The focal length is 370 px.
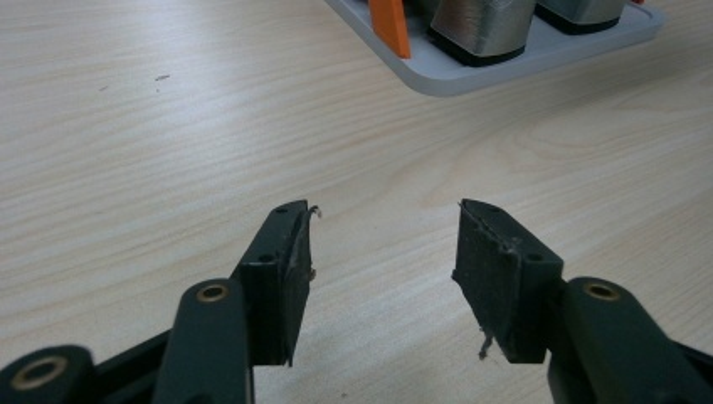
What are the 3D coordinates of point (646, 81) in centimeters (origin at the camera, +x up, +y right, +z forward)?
(8.7, 20.9, 26.1)

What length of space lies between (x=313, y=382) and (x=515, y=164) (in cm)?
14.9

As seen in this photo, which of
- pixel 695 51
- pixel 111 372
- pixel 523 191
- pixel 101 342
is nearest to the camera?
pixel 111 372

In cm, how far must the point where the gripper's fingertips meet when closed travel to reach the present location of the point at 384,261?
4.4

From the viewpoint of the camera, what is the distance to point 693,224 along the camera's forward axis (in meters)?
0.178

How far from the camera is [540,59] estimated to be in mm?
248

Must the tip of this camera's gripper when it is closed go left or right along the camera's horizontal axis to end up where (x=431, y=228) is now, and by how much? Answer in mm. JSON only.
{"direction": "right", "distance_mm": 24}

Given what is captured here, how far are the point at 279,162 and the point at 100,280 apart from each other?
9.1 cm

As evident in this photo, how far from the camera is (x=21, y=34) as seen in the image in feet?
0.813

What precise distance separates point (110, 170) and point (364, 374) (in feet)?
0.497

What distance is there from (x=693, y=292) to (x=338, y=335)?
152mm

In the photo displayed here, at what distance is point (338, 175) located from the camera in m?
0.183

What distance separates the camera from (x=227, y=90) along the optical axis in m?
0.221

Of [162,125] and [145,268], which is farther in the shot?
[162,125]

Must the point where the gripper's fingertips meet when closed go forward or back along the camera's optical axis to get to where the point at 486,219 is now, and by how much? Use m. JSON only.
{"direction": "back", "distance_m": 0.027}

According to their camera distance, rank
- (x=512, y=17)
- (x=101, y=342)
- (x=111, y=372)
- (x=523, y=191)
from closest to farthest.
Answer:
(x=111, y=372) < (x=101, y=342) < (x=523, y=191) < (x=512, y=17)

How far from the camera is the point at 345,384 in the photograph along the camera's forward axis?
0.123 m

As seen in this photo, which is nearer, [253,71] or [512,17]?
[512,17]

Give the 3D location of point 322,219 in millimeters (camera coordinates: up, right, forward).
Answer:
(-8, -16, 165)

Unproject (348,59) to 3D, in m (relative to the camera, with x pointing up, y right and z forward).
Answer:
(0.098, -0.005, 0.251)

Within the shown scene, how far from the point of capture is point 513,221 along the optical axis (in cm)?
8.6

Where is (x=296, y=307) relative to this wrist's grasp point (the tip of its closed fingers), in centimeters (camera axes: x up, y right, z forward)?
(-1.7, -2.3, -2.9)

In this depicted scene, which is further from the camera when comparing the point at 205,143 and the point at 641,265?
the point at 205,143

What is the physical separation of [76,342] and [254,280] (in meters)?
0.100

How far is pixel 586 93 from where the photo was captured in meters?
0.245

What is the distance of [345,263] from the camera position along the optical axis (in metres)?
0.152

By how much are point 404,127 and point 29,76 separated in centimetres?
22.7
